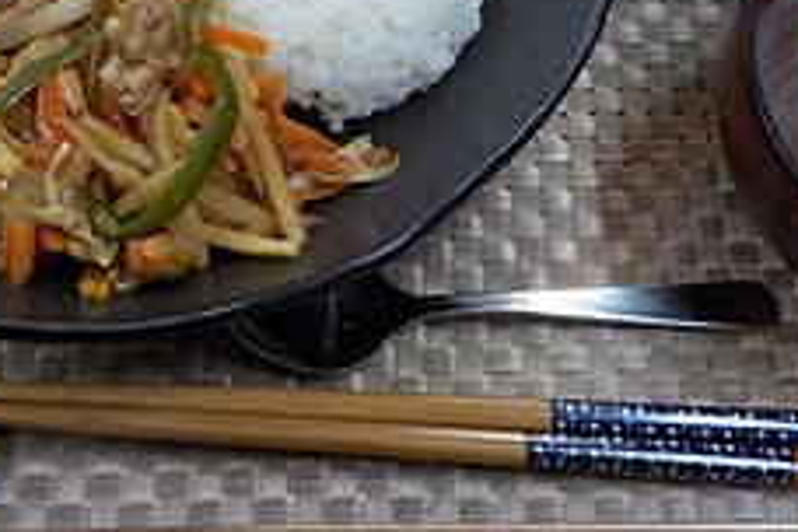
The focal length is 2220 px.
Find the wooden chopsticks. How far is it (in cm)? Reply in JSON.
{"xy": [446, 432], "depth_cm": 47.1}
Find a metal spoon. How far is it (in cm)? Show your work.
Position in the image: (397, 309)
Opposite edges: (229, 330), (775, 302)
Span in the image = sqrt((775 - 229)**2 + (330 - 302)**2) = 547 px
Actual span ~ 12.0 cm
Depth = focal length * actual span / span in the image = 2220 * 12.0 / 547 = 48.7 cm
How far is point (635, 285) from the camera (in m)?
0.504
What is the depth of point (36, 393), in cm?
47.2
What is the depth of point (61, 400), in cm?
47.1
